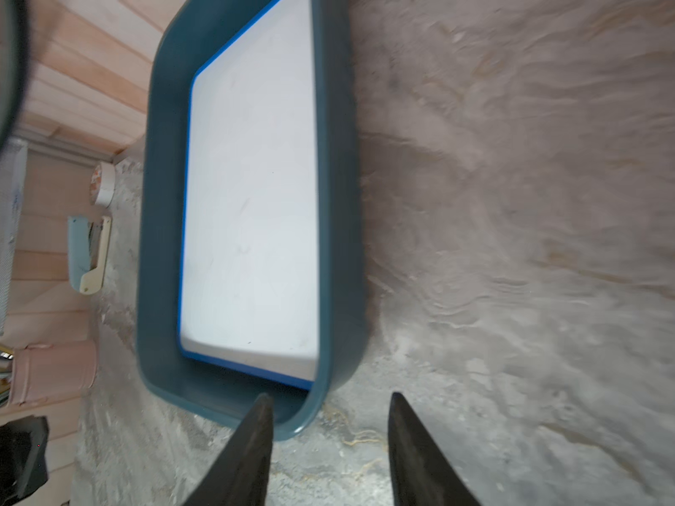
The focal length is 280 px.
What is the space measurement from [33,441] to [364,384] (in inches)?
12.23

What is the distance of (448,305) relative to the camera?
0.17 m

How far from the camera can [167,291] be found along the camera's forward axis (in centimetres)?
28.6

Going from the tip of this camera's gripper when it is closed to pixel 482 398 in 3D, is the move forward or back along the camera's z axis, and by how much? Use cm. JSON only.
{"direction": "forward", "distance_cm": 6.6}

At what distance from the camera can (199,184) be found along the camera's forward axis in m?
0.29

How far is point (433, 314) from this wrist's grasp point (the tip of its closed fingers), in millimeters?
105

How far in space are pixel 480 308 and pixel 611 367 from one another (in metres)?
0.06

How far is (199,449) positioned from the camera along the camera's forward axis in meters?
0.33

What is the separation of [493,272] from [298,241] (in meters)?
0.13

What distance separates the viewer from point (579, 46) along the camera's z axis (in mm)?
146

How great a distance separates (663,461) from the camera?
122 mm

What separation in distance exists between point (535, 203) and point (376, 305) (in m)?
0.11

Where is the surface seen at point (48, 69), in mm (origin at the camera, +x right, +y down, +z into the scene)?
(-418, -247, 396)

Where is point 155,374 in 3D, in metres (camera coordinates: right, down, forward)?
(-0.164, 0.102, 0.251)

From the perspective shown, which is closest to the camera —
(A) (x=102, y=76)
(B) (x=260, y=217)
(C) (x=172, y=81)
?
(B) (x=260, y=217)

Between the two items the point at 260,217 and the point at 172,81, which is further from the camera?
the point at 172,81

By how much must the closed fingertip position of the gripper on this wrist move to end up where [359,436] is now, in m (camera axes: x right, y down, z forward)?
(0.017, 0.075, 0.112)

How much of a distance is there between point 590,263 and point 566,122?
6.8 cm

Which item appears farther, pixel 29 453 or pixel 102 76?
pixel 102 76

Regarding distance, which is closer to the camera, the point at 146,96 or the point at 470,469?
the point at 470,469

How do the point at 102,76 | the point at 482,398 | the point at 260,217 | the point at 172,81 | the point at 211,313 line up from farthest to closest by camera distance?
the point at 102,76 → the point at 172,81 → the point at 211,313 → the point at 260,217 → the point at 482,398

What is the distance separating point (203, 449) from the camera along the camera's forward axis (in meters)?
0.33

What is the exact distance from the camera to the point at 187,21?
0.897ft

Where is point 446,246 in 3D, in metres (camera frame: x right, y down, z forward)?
(0.068, -0.004, 0.178)

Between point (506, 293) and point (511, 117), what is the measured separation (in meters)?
0.09

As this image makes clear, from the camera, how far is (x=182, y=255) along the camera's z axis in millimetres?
298

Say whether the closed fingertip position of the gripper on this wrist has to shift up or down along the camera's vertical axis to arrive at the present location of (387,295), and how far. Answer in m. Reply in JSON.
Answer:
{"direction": "up", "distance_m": 0.022}
